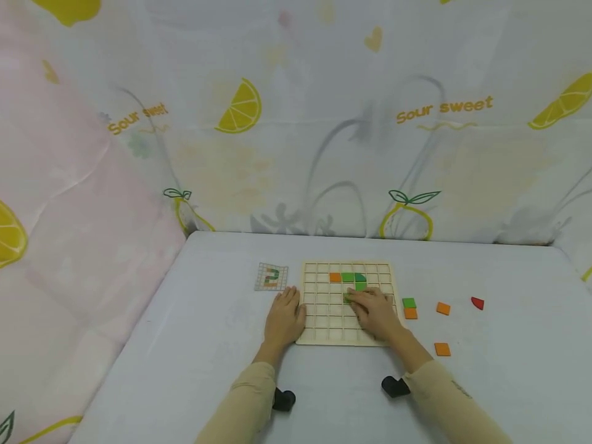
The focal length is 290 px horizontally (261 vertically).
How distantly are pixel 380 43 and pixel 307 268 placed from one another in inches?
20.38

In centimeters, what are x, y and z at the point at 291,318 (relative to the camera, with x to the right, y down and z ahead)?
(-0.8, 21.1, 57.8)

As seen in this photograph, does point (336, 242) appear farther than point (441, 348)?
Yes

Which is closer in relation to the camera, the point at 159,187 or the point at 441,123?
the point at 441,123

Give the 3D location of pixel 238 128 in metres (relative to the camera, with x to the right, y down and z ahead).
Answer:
(-0.111, -0.205, 0.584)

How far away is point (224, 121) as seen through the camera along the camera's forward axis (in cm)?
57.2

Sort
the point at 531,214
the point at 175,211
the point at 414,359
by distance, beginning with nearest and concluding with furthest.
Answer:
1. the point at 414,359
2. the point at 531,214
3. the point at 175,211

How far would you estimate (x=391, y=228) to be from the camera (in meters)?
0.727

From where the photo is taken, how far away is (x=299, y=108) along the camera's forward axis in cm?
53.7

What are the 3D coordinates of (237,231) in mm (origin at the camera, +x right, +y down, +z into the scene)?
(-157, 29, 804)

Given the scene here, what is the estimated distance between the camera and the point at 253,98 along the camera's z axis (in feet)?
1.761

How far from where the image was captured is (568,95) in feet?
1.448

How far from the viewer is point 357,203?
68.3cm

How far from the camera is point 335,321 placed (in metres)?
0.596

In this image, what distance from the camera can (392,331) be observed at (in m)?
0.508

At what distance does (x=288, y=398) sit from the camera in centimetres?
48.1

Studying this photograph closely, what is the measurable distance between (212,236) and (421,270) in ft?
1.786

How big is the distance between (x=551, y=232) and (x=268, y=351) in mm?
703

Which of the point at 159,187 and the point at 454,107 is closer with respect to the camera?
the point at 454,107

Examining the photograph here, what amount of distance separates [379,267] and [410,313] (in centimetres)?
13.4

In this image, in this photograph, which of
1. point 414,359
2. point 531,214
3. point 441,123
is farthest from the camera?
point 531,214

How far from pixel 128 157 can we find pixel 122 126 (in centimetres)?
6.8

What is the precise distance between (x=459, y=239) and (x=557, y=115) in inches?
13.93
